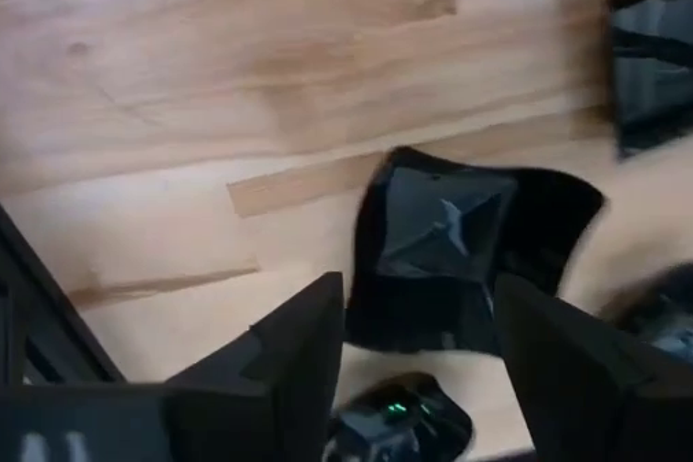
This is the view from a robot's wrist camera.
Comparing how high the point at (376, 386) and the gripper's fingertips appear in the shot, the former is lower.
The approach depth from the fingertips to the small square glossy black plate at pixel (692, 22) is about 7.4 centimetres.
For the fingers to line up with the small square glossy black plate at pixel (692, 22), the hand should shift 9.9 centimetres to the right.
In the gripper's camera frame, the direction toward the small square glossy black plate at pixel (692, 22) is up.
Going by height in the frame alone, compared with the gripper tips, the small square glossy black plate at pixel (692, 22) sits higher.
